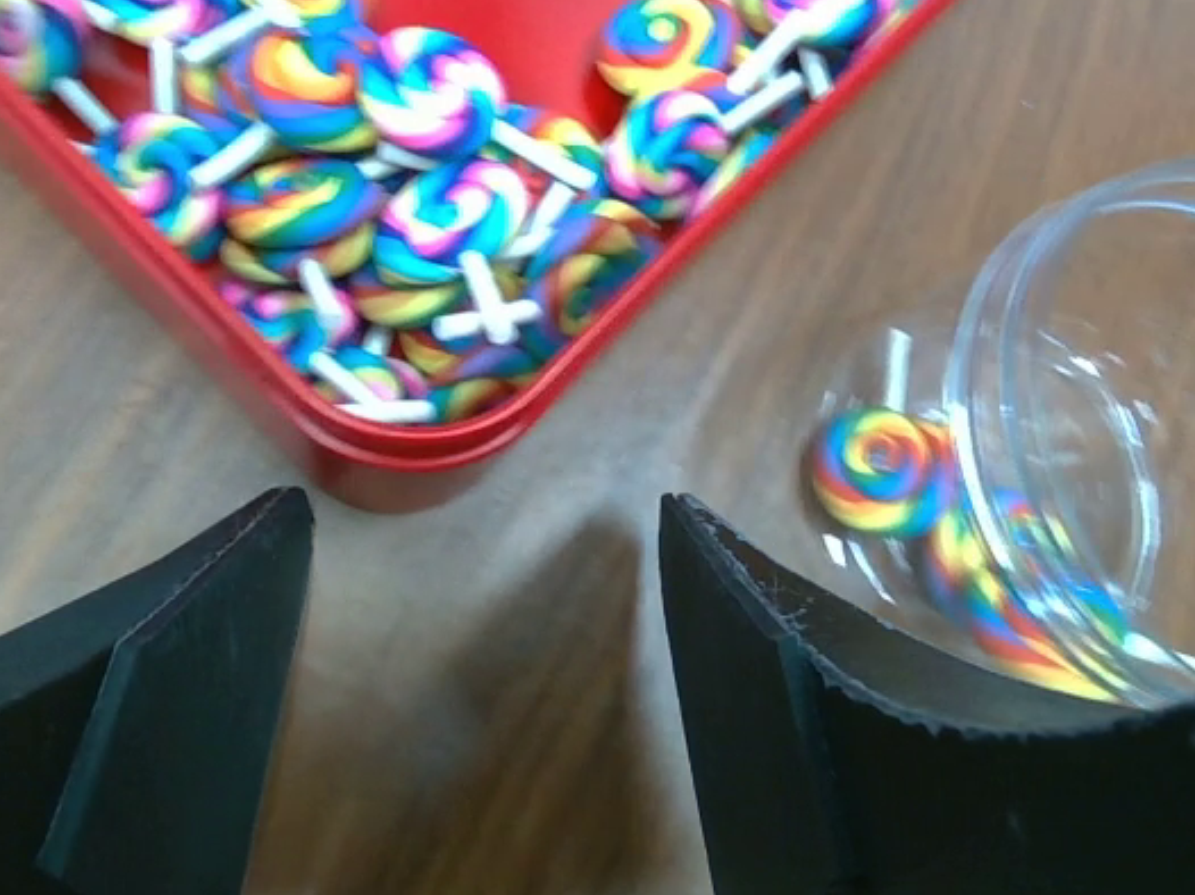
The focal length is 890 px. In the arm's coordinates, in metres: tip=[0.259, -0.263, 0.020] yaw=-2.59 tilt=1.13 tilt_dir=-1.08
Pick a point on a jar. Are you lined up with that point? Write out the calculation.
Jar: at (1021, 466)
Going straight down, the gripper lands at: (478, 524)
Offset right in the image ≈ 0.074 m
Offset up in the image ≈ 0.004 m
Image right, in the arm's axes = (cos(yaw), sin(yaw)) = (cos(-2.59), sin(-2.59)) = (-0.852, -0.524)
Image up, in the arm's axes = (-sin(yaw), cos(yaw)) = (0.524, -0.852)
Move = offset right × image right + offset up × image up = 0.074 × (-0.852, -0.524) + 0.004 × (0.524, -0.852) = (-0.061, -0.042) m
Goal = tip + move = (0.259, -0.263) + (-0.061, -0.042) = (0.198, -0.305) m
Distance to move = √((-0.061)² + (-0.042)²) = 0.074 m
Lined up (within 0.02 m)? 0.074 ≥ 0.02, so no
